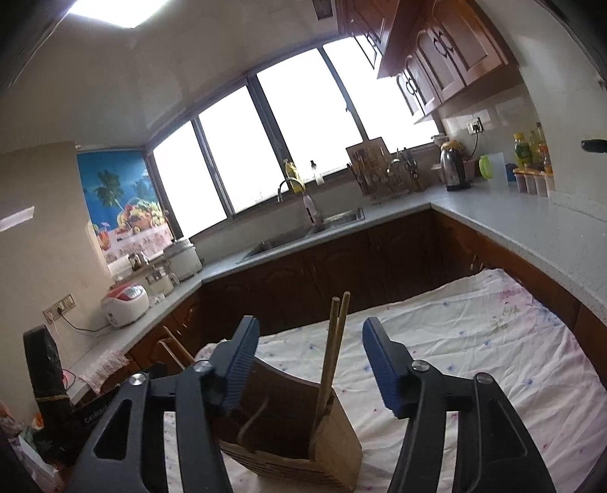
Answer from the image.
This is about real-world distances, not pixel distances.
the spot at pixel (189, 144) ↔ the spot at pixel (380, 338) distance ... 95.1 inches
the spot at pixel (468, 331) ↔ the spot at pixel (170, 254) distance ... 74.3 inches
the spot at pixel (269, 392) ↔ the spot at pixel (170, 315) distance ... 45.9 inches
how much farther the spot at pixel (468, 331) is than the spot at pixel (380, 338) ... 8.6 inches
